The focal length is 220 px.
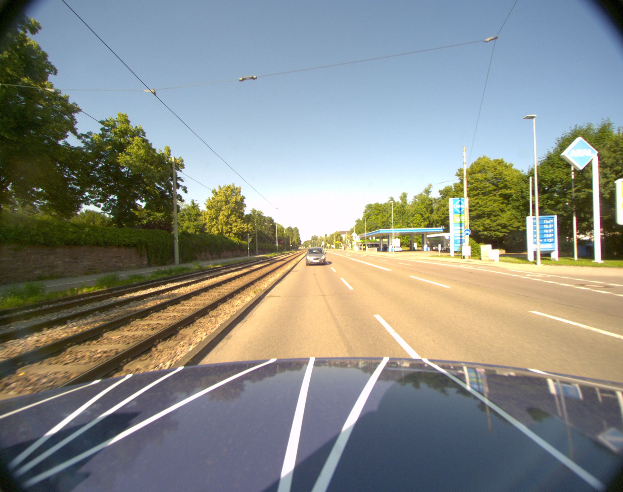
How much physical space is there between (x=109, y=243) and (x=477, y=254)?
31.7 m

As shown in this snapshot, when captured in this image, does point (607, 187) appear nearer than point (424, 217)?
Yes

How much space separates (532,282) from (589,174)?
37.2 ft

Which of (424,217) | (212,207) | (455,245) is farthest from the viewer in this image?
(424,217)

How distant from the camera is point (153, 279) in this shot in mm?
11628

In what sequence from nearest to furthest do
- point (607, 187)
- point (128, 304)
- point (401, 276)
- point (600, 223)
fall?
point (128, 304) < point (401, 276) < point (607, 187) < point (600, 223)

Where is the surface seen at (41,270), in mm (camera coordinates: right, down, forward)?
(-13701, 1095, 11043)

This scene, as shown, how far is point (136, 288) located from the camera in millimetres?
10051

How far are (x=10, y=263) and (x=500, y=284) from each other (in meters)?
21.7

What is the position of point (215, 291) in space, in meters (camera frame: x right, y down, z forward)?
(-4.12, 1.84, 9.30)

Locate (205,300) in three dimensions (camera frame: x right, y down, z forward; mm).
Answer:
(-3851, 1853, 7847)

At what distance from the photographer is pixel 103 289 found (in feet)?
29.5

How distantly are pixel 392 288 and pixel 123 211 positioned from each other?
83.4ft

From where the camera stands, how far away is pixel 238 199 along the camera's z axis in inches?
1811

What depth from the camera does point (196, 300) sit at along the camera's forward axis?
310 inches

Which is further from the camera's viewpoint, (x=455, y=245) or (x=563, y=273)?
(x=455, y=245)

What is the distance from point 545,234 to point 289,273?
19.3 m

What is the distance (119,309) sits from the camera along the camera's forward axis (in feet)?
21.6

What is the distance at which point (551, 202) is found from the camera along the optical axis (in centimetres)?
1903

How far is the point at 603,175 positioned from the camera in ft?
46.0

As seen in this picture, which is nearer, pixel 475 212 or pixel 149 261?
pixel 149 261

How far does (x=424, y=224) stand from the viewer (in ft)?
249

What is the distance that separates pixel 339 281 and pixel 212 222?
130 feet
